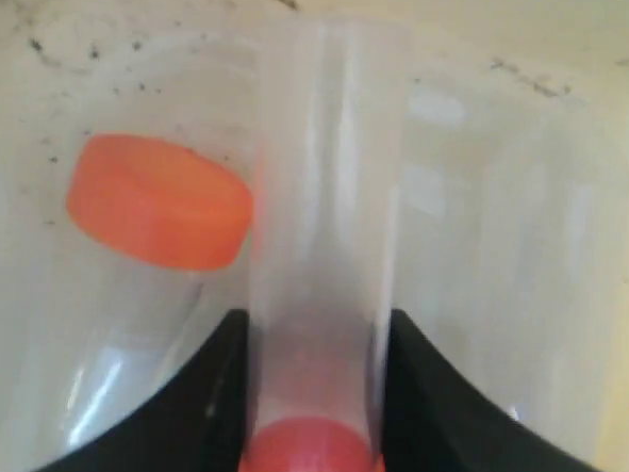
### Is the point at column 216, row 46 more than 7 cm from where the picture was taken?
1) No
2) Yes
2)

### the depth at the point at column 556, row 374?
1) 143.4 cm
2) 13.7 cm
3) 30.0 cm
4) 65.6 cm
2)

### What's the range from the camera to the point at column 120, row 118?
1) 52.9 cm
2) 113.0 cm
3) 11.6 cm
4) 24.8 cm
3)

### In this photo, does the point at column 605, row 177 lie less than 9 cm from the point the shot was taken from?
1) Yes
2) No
2)

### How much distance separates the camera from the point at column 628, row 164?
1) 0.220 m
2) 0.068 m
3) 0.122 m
3)

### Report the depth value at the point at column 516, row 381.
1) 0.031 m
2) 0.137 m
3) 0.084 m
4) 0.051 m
2)

